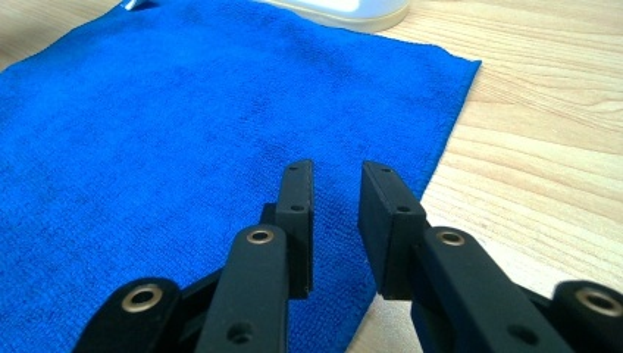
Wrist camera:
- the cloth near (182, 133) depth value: 17.8cm.
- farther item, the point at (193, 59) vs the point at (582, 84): The point at (193, 59).
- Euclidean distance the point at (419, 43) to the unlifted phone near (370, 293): Not found.
